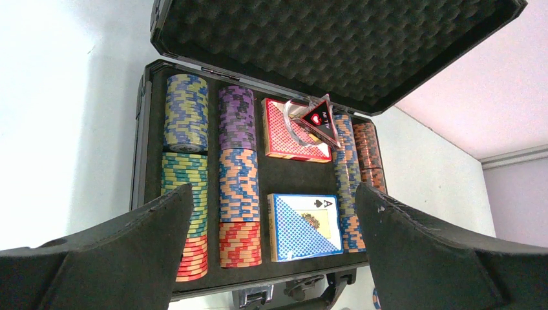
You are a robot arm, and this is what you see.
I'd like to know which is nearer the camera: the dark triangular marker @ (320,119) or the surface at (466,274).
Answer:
surface at (466,274)
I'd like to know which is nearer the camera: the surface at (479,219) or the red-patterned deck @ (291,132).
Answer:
red-patterned deck @ (291,132)
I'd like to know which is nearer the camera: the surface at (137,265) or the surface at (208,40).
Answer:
surface at (137,265)
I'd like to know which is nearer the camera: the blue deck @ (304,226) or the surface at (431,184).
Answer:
blue deck @ (304,226)
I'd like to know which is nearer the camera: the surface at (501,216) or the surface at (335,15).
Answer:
surface at (335,15)
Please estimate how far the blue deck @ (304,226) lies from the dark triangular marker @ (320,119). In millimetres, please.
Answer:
123
